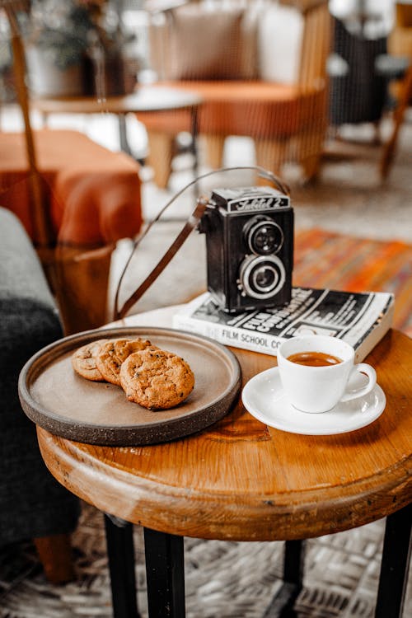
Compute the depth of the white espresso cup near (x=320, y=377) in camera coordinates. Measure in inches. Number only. 35.5
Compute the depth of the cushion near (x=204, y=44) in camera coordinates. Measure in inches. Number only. 137.7
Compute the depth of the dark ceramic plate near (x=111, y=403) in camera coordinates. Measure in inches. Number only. 37.1
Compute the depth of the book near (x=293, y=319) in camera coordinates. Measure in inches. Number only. 42.7
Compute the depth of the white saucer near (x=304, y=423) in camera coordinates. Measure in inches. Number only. 36.1
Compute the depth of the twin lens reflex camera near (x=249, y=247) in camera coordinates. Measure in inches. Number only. 42.4
